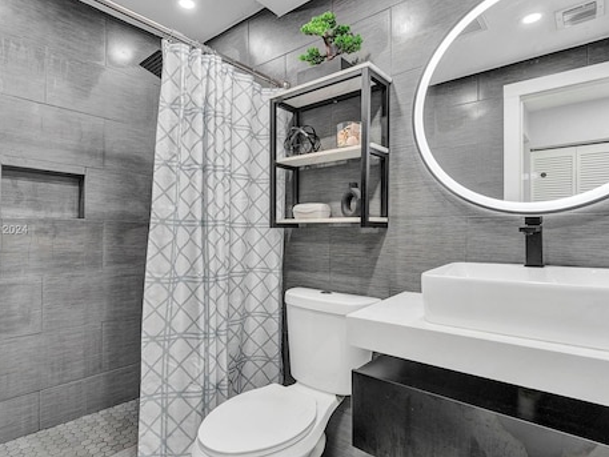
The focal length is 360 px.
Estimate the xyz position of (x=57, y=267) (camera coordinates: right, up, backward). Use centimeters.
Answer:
(-133, -21, -187)

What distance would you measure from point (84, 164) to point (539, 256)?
2.21 m

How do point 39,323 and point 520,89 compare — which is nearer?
point 520,89

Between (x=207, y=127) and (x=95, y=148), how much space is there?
869mm

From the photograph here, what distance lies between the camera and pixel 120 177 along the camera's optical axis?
7.06 ft

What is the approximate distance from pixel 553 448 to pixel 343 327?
2.69ft

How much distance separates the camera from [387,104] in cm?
164

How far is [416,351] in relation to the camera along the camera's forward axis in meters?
1.03

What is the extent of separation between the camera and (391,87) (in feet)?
5.45

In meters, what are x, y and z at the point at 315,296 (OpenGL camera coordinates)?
(0.04, -0.31, -1.66)

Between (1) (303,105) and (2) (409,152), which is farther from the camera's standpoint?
(1) (303,105)

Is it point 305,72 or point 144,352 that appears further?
point 305,72

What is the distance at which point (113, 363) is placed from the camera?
2087 mm

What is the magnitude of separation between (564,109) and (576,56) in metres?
0.17

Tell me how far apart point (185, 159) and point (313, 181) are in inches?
26.8

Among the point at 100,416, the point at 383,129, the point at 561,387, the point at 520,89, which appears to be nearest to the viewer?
the point at 561,387

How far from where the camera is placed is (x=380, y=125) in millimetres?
1669

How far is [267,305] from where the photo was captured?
188cm

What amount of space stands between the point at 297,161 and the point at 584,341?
1.29 meters

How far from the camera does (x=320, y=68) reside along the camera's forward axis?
1691 mm

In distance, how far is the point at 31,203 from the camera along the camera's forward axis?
1828 mm

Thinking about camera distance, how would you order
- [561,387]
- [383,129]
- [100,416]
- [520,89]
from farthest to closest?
[100,416]
[383,129]
[520,89]
[561,387]

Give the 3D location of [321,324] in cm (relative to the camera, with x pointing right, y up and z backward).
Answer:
(7, -42, -161)
